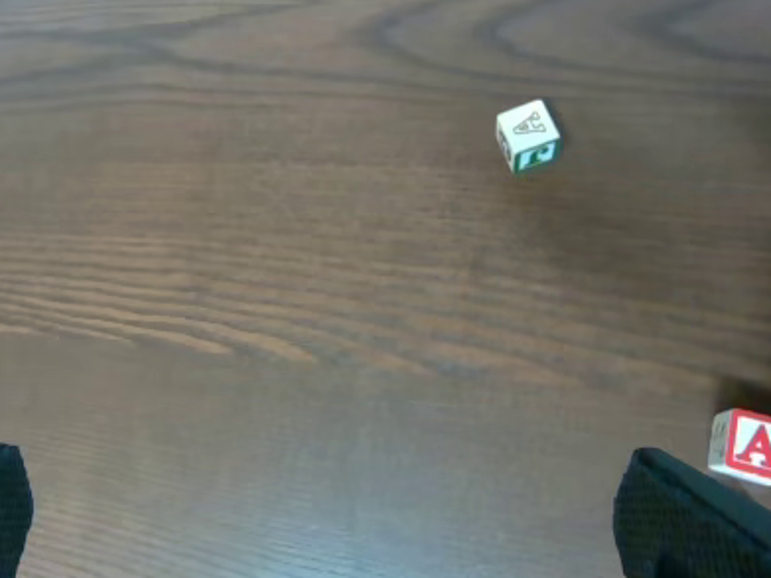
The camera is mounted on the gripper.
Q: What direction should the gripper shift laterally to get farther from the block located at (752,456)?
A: Left.
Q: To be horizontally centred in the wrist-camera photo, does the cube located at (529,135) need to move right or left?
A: Left.
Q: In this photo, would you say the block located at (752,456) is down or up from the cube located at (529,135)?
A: Down.
